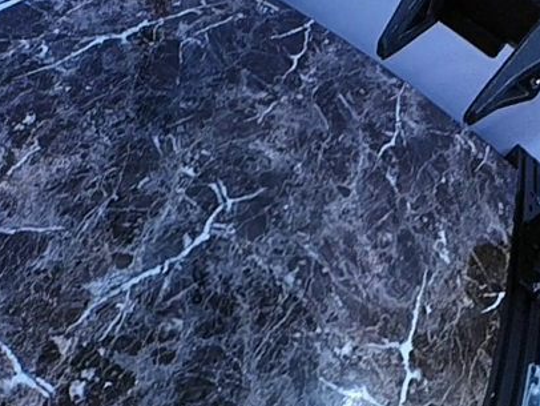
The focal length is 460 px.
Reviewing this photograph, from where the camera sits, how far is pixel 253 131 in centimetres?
48.8

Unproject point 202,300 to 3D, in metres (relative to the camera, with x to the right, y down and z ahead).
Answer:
(-0.054, 0.078, 0.360)

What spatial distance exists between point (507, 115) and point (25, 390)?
0.78m

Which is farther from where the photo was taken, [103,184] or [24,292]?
[103,184]

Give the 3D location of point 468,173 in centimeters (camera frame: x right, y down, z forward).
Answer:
(28.2, -4.1, 60.6)

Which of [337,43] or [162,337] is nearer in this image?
[162,337]

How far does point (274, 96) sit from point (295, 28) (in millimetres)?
176

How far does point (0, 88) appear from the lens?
0.40 meters

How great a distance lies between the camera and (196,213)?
0.40 metres

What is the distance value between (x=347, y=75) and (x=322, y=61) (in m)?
0.04

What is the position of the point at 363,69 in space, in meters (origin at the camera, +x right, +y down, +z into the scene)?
(0.141, -0.196, 0.650)

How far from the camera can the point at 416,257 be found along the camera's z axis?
1.561 ft

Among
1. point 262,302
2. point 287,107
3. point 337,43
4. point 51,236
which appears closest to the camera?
point 51,236

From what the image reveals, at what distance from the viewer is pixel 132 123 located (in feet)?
1.42

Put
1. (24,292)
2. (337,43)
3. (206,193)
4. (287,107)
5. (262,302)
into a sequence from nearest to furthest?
1. (24,292)
2. (262,302)
3. (206,193)
4. (287,107)
5. (337,43)

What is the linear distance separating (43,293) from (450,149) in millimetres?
549

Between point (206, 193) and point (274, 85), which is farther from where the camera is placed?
point (274, 85)

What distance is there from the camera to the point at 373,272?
443 mm

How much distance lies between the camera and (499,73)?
225mm

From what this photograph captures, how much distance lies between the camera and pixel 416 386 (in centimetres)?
38.8

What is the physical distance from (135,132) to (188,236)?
0.400 feet

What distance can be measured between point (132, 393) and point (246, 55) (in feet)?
1.40

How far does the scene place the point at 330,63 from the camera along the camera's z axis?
623 millimetres
